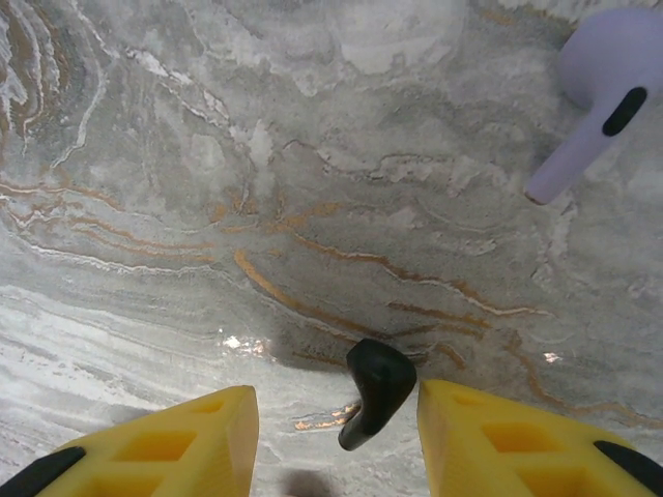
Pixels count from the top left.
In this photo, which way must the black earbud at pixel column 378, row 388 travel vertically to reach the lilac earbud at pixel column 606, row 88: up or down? Up.
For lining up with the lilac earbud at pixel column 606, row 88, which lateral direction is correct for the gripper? Right.
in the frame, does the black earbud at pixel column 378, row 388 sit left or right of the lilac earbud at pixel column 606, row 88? Left.
